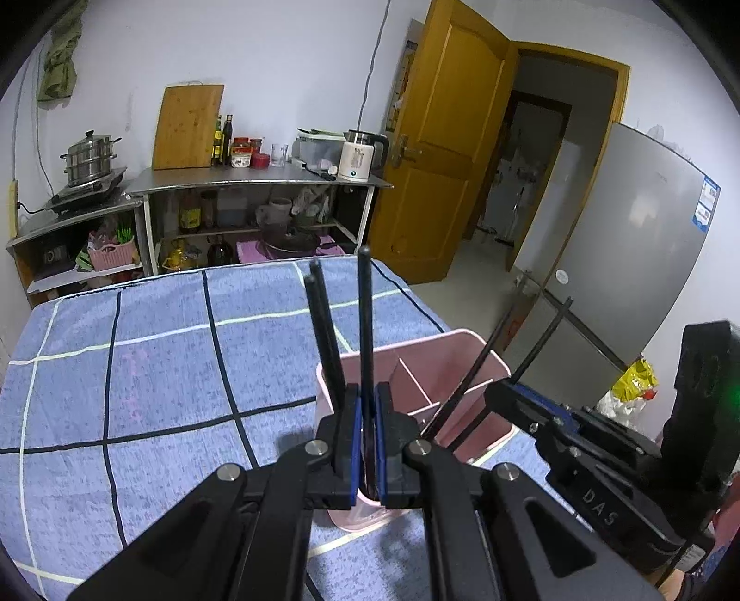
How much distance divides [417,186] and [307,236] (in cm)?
67.4

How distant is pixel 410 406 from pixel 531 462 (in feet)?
0.73

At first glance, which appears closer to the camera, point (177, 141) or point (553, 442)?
point (553, 442)

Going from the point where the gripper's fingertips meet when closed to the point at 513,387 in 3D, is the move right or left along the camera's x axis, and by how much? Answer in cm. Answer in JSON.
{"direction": "right", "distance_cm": 8.4}

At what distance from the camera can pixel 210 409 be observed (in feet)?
0.85

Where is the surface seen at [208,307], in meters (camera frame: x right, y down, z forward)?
(-0.235, -0.015, 0.380)

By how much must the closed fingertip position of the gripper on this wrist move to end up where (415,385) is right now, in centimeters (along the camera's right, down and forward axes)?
(3.7, 1.6, 7.5)

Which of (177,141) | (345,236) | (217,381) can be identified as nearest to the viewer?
(217,381)

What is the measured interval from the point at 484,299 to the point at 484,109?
1418 millimetres

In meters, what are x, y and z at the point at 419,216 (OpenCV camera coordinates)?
(0.321, -0.606, 1.612)

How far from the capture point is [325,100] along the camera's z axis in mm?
1206

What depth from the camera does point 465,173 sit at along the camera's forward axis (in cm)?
156.6

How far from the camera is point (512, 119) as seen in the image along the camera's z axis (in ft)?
7.96

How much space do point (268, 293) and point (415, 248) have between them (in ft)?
4.84

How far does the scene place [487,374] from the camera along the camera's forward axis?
0.23 metres

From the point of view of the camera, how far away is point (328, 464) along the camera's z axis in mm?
76

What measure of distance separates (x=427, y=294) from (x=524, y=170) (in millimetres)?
2723

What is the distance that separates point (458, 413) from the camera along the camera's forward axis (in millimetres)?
234

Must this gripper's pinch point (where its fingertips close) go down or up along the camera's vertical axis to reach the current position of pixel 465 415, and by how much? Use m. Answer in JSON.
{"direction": "down", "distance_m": 0.058}

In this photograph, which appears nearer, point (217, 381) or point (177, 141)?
point (217, 381)

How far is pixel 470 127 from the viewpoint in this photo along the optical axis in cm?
133.9

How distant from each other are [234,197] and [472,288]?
1848mm

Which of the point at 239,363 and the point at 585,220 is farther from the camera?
the point at 585,220

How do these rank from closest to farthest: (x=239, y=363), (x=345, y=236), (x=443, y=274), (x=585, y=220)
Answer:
(x=239, y=363) < (x=585, y=220) < (x=345, y=236) < (x=443, y=274)

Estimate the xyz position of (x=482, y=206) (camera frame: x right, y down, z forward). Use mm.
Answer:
(1390, -1328, 3012)

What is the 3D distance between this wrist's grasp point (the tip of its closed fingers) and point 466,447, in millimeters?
160

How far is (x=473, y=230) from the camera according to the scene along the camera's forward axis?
10.277 ft
